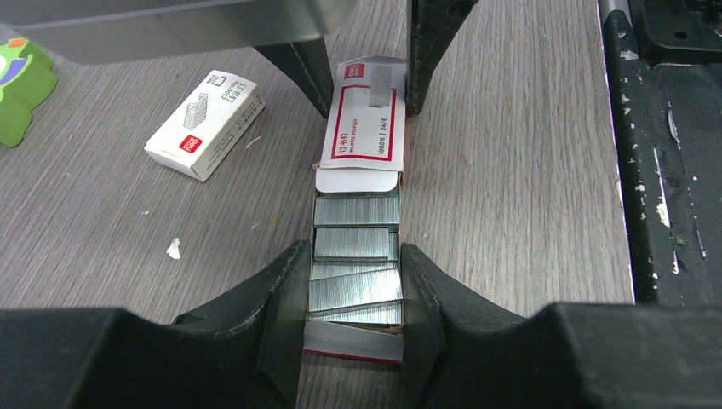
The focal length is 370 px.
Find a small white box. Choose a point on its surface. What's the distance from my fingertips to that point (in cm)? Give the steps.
Where the fingertips would meet: at (354, 251), depth ≈ 14.9 cm
Small white box: at (191, 142), depth ≈ 17.2 cm
Ahead = object depth - fingertip depth = 17.2 - 14.9 = 2.3 cm
Right of the fingertips ≈ -7.7 cm
Down from the fingertips ≈ -4.8 cm
Distance = √(ahead² + right² + down²) = √(2.3² + (-7.7)² + (-4.8)²) = 9.4 cm
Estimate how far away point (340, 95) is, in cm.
17.7
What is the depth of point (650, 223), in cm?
15.2
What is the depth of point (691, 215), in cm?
15.1
